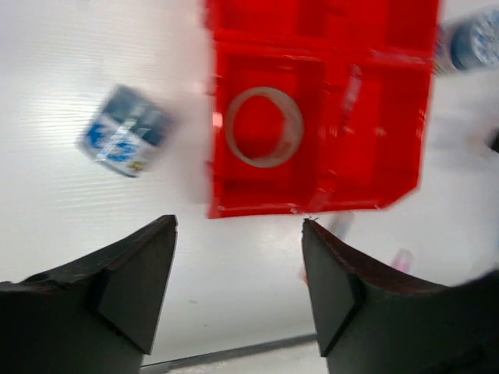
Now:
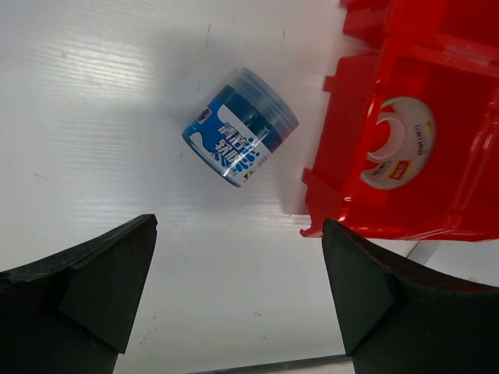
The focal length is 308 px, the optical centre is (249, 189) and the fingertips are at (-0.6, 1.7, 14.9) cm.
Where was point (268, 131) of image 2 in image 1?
[146, 129]
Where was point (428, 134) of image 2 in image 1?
[296, 115]
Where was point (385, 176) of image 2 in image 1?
[272, 157]
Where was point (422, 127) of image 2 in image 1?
[291, 111]
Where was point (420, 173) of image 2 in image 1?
[297, 150]
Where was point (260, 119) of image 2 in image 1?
[139, 121]
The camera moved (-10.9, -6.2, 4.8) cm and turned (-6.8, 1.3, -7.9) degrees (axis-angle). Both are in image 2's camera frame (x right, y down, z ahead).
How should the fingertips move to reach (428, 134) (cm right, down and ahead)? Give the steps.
Match in image 1: (296, 115)
Lens distortion: small
Without the rotation = (296, 115) rotated by (6.8, -1.3, 7.9) degrees = (303, 83)
Shift in x = 303 - 428 = -125 px
Pixels from centre = 303 - 249 = 54 px
Depth = (focal length · move right - pixels from centre · move ahead) / shift = (308 · (-10.9) - 54 · 4.8) / (-125) = (-3357.2 - 259.2) / (-125) = -3616.4 / (-125) = 28.9 cm
Right of the camera ≈ 17.0 cm
Down from the camera ≈ -5.3 cm
Offset = (right, down, depth) - fingertips = (17.0, -5.3, 28.9) - (-0.6, 1.7, 14.9) = (17.6, -7.0, 14.0) cm
Would closing now pinch that exact spot? no
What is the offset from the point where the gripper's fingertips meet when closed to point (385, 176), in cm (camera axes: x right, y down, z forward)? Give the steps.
Match in image 1: (272, 157)
Lens distortion: small
Without the rotation = (272, 157) rotated by (6.8, -1.3, 7.9) degrees = (272, 123)
Shift in x = 272 - 385 = -113 px
Pixels from centre = 272 - 249 = 23 px
Depth = (focal length · move right - pixels from centre · move ahead) / shift = (308 · (-10.9) - 23 · 4.8) / (-113) = (-3357.2 - 110.4) / (-113) = -3467.6 / (-113) = 30.7 cm
Right of the camera = (x - centre x) · depth / focal length = (385 - 249) · 30.7 / 308 = 13.6 cm
Down from the camera = (y - centre y) · depth / focal length = (176 - 189) · 30.7 / 308 = -1.3 cm
Offset = (right, down, depth) - fingertips = (13.6, -1.3, 30.7) - (-0.6, 1.7, 14.9) = (14.2, -3.0, 15.8) cm
Would closing now pinch that exact spot? no
